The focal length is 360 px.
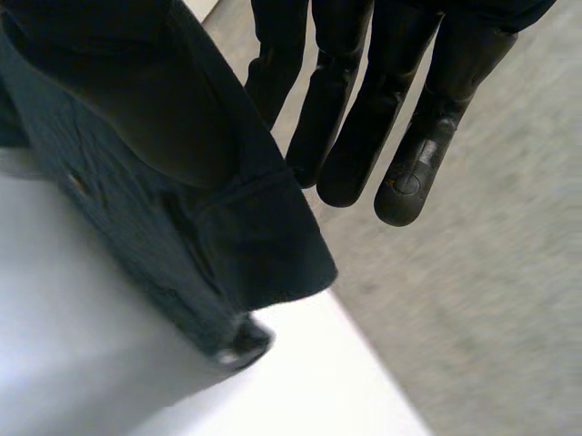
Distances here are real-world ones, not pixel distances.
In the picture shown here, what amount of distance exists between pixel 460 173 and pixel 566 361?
0.354 meters

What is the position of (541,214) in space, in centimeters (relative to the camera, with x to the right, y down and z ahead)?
(42.2, 0.0, 59.0)

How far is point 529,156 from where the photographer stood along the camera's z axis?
1.952 ft

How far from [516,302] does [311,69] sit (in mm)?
608

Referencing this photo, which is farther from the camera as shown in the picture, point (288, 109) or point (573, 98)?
point (288, 109)

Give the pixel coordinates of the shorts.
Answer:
(182, 200)

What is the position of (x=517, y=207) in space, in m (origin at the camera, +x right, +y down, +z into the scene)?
(0.392, -0.013, 0.606)

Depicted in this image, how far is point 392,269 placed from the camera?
0.717 m

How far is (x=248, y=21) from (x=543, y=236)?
771 mm

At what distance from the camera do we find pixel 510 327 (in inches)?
24.32

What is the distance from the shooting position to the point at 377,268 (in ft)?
2.399

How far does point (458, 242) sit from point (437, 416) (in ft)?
1.114

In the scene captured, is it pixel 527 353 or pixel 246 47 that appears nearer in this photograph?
pixel 527 353

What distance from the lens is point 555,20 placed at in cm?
57.1

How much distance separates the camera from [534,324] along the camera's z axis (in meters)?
0.601

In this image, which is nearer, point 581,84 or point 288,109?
point 581,84

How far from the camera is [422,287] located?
68.9 centimetres

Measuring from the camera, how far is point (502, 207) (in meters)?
0.618
